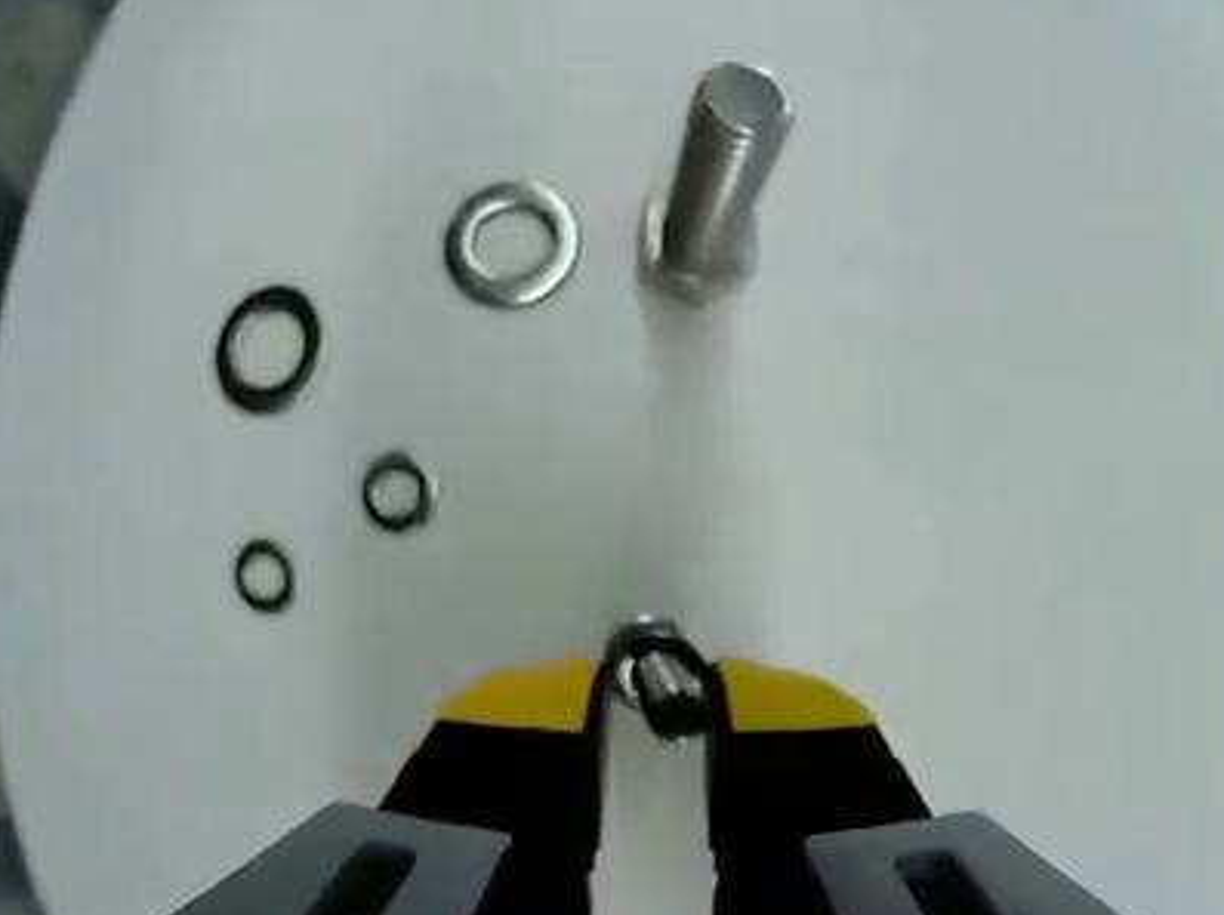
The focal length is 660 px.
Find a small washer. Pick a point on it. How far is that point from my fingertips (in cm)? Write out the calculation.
Where the fingertips would meet: pixel (654, 675), depth ≈ 12.5 cm
Small washer: pixel (513, 195), depth ≈ 17.2 cm
Forward = object depth - fingertip depth = 17.2 - 12.5 = 4.7 cm
Right of the fingertips ≈ -3.7 cm
Down from the fingertips ≈ -11.1 cm
Total distance = √(forward² + right² + down²) = √(4.7² + (-3.7)² + (-11.1)²) = 12.6 cm
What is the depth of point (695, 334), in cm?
16.6
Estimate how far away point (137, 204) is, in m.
0.165
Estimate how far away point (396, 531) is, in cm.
14.7
